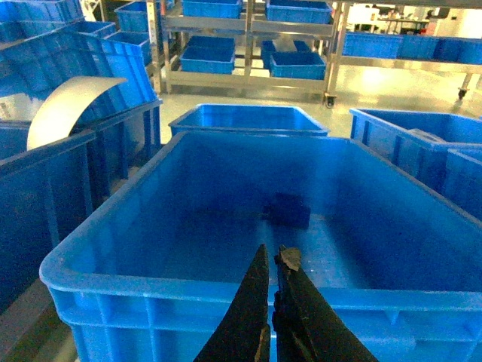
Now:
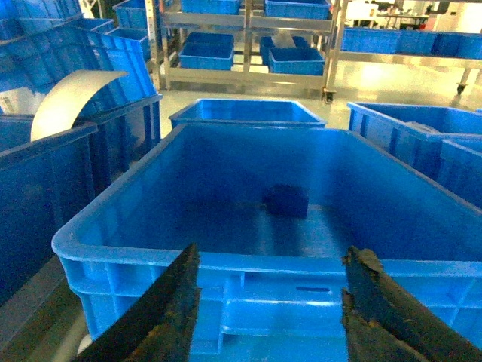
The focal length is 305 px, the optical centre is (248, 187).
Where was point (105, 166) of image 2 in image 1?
[103, 173]
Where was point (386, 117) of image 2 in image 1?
[389, 124]
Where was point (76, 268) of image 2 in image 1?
[65, 296]
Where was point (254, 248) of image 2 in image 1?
hidden
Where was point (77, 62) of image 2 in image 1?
[76, 67]
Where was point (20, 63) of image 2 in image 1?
[17, 69]
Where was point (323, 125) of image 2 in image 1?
[326, 133]
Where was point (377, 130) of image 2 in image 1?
[380, 137]
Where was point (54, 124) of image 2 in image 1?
[51, 132]
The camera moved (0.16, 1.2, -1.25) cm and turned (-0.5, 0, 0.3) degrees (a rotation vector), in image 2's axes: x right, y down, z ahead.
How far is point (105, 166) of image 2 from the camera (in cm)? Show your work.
Match in image 1: (103, 173)
Lens distortion: small
With the camera's turn undone = (103, 173) rotated by (0.5, 0, -0.3) degrees = (103, 171)
Shift in y = 171 − 166 = 5 px, too small to triangulate
Depth ≈ 60.7 cm
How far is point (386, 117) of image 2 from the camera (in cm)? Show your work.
Match in image 1: (389, 124)
Lens distortion: small
With the camera's turn undone = (389, 124) rotated by (0.5, 0, -0.3) degrees = (389, 120)
Shift in x = 389 − 386 = 3 px, too small to triangulate
Depth ≈ 72.1 cm
